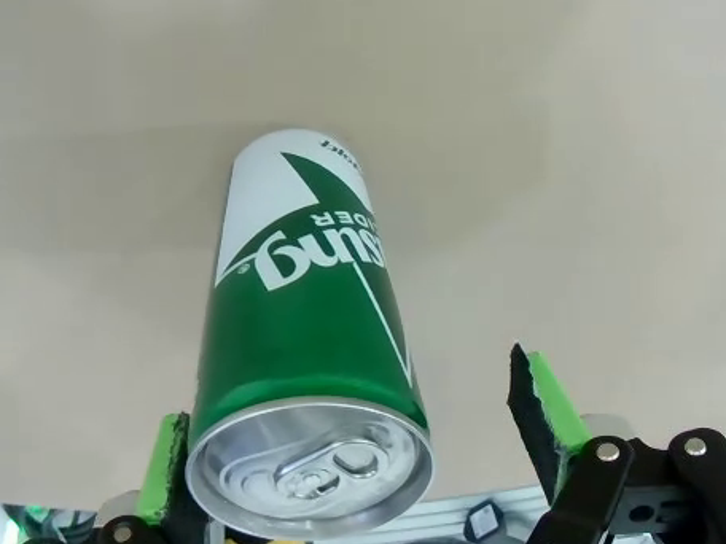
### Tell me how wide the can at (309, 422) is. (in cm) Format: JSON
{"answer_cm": 4.5}

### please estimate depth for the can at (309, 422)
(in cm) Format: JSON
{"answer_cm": 10.2}

